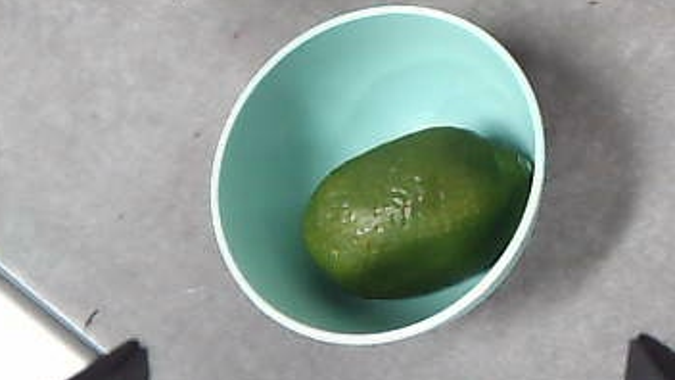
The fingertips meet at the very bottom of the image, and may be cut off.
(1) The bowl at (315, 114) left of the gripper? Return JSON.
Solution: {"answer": true}
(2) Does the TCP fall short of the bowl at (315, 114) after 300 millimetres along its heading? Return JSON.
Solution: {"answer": false}
